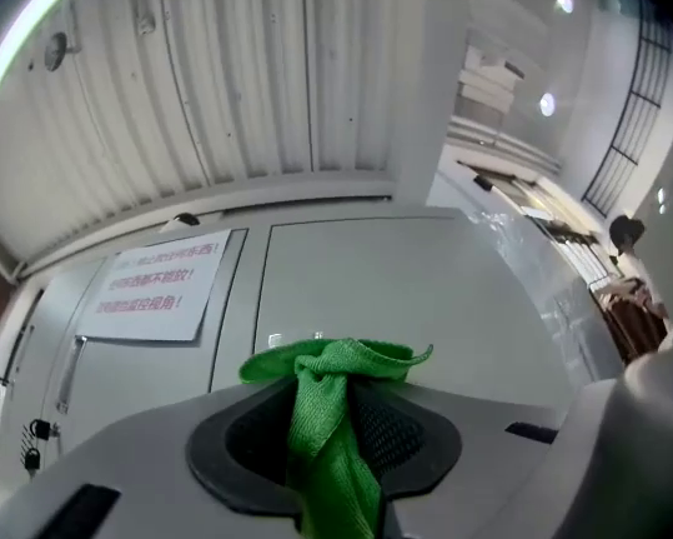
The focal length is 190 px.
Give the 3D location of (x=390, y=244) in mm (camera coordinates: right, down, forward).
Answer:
(61, -28, 211)

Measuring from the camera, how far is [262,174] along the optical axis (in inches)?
45.68

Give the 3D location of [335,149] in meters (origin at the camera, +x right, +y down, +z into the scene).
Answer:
(0.002, -0.774, 1.119)

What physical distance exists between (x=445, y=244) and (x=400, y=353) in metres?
0.170

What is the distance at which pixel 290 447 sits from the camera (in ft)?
0.221

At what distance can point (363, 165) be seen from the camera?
4.010 ft

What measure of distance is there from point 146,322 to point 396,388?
0.223 meters

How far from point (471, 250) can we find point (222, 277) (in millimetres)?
288

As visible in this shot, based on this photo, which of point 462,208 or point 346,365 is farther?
point 462,208

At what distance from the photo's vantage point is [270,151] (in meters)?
1.059

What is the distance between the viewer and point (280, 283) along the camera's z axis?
0.171 meters

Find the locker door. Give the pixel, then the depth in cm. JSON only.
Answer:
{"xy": [415, 283], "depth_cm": 17.6}

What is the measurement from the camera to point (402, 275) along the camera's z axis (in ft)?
0.596

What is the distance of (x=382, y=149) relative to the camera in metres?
1.143

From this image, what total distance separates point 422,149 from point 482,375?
1162 mm

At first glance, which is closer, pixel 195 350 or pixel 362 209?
pixel 195 350

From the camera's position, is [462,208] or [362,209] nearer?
[362,209]

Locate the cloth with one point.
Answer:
(334, 452)

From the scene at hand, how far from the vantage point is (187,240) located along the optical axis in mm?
212
